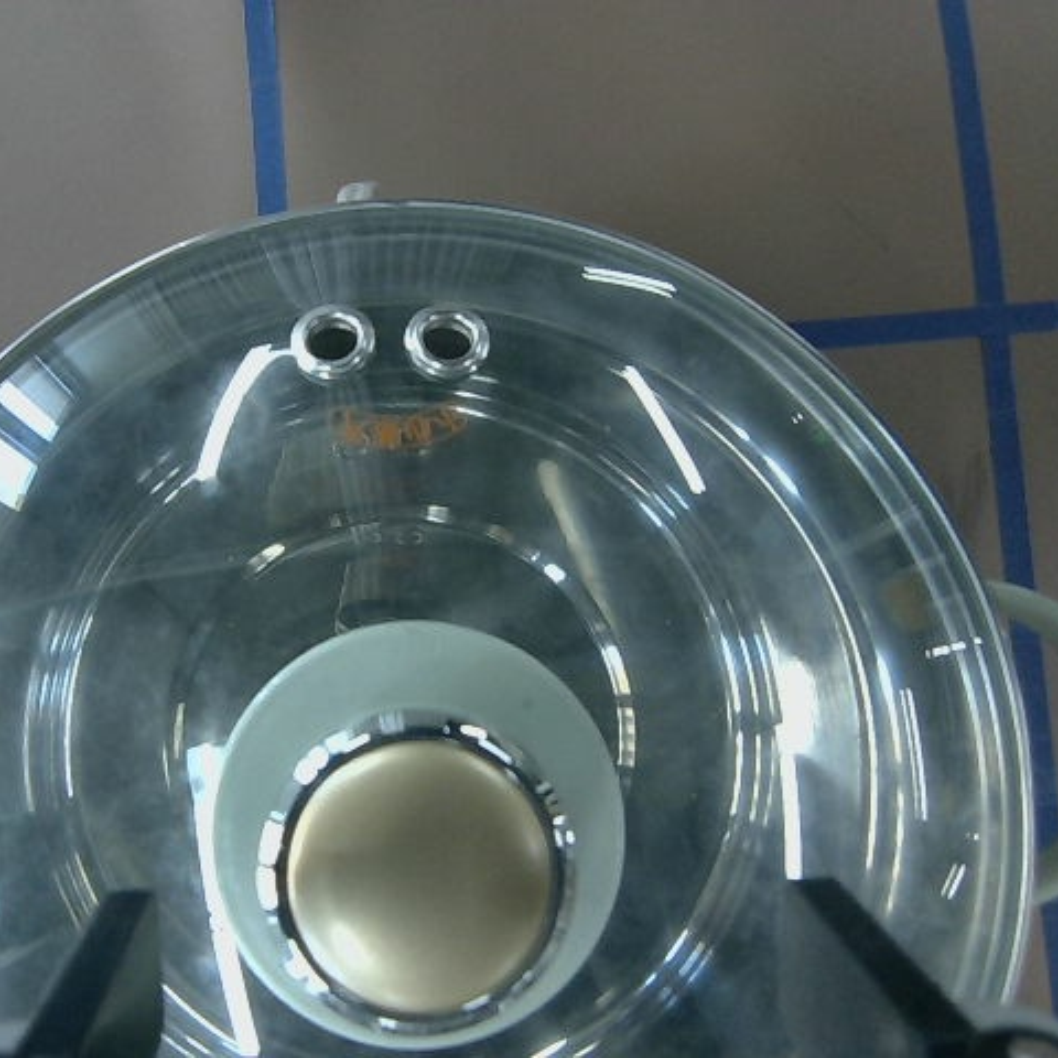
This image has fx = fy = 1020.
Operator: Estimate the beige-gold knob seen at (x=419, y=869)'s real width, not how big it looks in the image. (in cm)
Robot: 3.8 centimetres
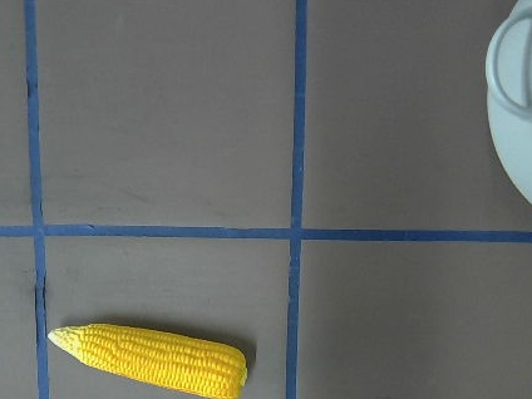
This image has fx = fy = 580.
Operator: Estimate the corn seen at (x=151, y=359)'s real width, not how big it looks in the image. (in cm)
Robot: 4.8 centimetres
